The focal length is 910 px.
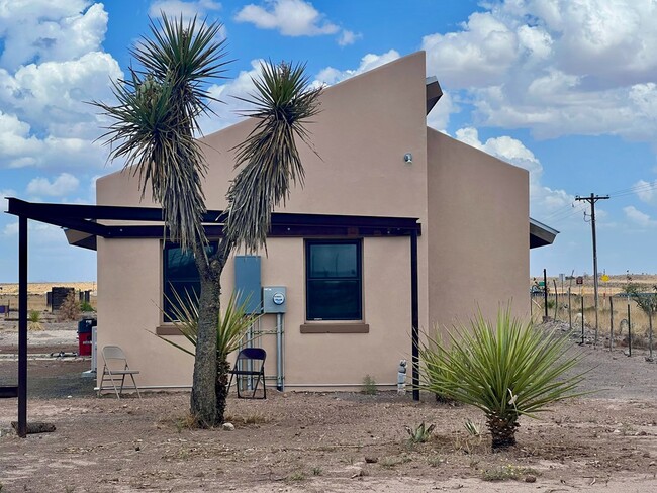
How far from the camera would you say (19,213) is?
35.2ft

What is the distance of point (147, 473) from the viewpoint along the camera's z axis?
836 centimetres

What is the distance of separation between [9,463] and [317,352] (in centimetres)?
686

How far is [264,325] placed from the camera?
15242mm

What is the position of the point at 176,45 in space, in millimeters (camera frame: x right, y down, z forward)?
(-1879, -2478, 11203)

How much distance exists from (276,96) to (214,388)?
3.71 metres

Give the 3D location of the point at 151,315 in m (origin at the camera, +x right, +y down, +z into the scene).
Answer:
(-2.98, 1.16, 15.25)

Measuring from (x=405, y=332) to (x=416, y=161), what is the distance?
9.52 feet

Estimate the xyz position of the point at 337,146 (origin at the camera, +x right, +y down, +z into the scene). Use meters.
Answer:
(0.15, -1.68, 15.32)

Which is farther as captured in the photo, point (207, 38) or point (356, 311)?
point (356, 311)

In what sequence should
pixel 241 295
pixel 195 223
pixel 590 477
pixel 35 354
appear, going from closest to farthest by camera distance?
pixel 590 477 < pixel 195 223 < pixel 241 295 < pixel 35 354

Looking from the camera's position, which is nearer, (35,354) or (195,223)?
(195,223)

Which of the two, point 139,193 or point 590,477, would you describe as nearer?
point 590,477

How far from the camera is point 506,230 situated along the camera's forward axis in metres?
16.2

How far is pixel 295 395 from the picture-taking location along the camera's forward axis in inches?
584

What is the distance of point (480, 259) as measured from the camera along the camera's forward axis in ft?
52.9

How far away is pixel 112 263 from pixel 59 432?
15.2 feet

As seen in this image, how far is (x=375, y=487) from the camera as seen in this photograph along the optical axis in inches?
300

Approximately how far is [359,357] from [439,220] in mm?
2867

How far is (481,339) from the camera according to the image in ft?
30.3

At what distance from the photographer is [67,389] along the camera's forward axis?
1628 centimetres

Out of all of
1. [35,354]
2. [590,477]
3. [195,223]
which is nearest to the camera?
[590,477]

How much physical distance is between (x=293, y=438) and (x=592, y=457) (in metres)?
3.36
